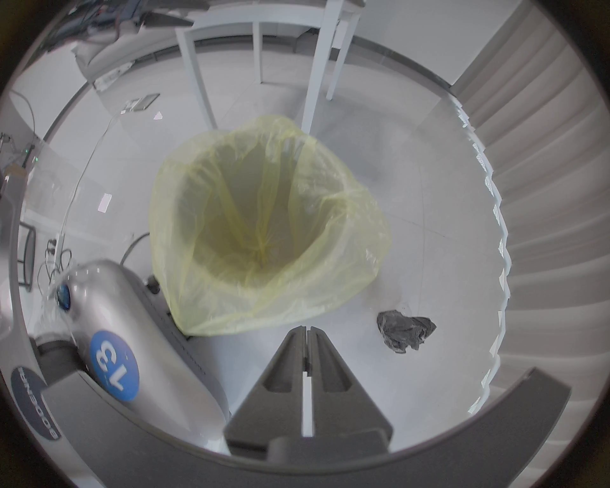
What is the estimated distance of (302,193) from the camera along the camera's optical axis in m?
0.235

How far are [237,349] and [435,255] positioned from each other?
670mm

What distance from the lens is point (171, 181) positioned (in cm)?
15.8

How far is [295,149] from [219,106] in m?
0.615

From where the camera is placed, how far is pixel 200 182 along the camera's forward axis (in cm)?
18.3

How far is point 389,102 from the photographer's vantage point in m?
0.638

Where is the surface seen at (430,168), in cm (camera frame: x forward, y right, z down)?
(55.9, 54.5, -32.5)

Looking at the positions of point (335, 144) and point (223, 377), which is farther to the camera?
point (335, 144)

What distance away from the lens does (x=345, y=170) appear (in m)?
0.199

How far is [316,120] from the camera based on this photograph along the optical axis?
20.68 inches

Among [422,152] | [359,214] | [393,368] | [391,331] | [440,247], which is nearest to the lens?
[359,214]

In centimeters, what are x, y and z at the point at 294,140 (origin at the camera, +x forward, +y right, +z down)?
(20.2, -1.3, -14.2)

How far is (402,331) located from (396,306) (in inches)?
6.21

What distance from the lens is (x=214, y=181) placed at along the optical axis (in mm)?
201

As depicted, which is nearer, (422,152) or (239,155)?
(239,155)

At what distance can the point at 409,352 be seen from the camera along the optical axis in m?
0.399

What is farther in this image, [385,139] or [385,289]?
[385,139]

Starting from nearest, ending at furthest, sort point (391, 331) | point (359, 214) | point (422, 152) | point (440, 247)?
point (359, 214) → point (391, 331) → point (440, 247) → point (422, 152)

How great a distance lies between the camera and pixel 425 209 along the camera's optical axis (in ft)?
1.653

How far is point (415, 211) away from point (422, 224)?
51 millimetres

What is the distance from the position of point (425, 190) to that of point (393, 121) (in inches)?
14.78

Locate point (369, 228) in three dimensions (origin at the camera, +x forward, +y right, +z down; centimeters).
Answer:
(18.6, 7.8, -1.8)

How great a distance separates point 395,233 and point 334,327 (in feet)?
1.081
